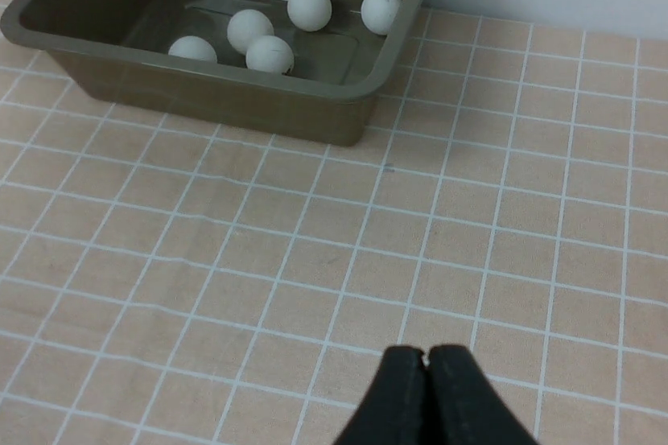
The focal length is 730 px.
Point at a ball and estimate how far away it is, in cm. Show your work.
Position in the image: (309, 6)
Edges: (287, 8), (331, 8)
Size in pixels = 331 - 287 = 44 px
Physical size ≈ 3.9 cm
Distance = focal length * physical size / size in pixels = 730 * 3.9 / 44 = 64.7 cm
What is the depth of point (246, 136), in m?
0.599
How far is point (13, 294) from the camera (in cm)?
51.2
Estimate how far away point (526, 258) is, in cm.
52.4
